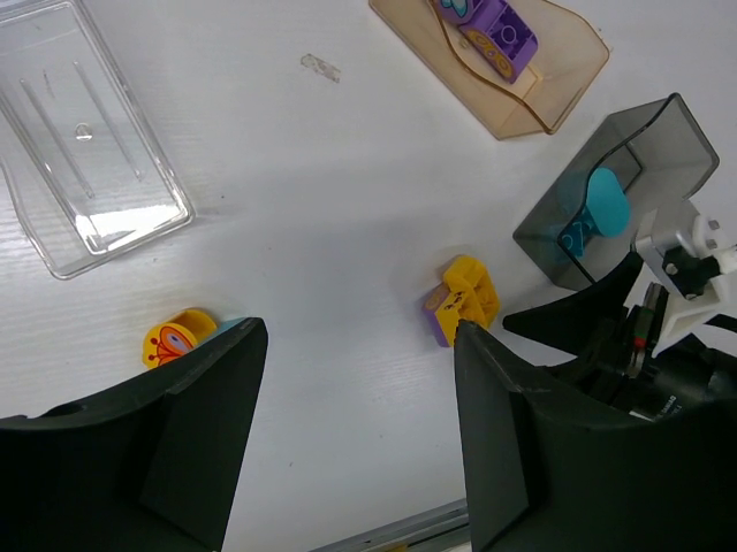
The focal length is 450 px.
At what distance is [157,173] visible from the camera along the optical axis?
0.30 meters

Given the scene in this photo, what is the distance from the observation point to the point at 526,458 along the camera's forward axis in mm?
70

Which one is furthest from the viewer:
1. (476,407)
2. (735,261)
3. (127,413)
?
(735,261)

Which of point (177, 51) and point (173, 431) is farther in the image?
point (177, 51)

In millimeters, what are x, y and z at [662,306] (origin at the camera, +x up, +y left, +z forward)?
(-16, -179, 273)

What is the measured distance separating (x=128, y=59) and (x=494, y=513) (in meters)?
0.33

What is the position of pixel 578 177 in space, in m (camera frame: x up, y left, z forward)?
(0.085, -0.175, 0.374)

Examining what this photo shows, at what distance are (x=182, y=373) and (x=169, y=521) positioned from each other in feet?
0.09

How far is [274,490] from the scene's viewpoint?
0.36m

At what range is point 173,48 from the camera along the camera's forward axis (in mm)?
296

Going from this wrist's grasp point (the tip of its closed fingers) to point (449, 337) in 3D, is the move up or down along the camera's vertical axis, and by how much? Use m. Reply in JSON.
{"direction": "down", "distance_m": 0.028}

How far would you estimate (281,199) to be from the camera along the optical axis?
33.2cm

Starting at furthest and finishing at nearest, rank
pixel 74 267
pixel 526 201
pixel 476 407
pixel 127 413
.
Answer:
pixel 526 201
pixel 74 267
pixel 476 407
pixel 127 413

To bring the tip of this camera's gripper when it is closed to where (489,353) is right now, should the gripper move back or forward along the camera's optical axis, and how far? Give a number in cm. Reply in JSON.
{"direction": "back", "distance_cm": 4.1}

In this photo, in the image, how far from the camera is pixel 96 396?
8.5 centimetres

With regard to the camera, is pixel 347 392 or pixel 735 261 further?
pixel 347 392

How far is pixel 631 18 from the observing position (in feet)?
1.33

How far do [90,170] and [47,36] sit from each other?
0.08m

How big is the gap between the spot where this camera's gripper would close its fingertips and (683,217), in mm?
199

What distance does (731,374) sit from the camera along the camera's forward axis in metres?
0.26

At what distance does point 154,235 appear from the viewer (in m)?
0.31

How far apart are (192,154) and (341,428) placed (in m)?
0.24

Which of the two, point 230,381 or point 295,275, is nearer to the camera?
point 230,381

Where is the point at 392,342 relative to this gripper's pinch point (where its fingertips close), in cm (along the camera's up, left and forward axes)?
(-3.5, -2.6, 22.7)

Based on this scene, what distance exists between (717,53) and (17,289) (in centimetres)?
63.5

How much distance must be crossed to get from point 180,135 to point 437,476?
0.35 m

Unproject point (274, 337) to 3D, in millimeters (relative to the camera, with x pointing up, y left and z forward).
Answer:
(-44, 71, 345)
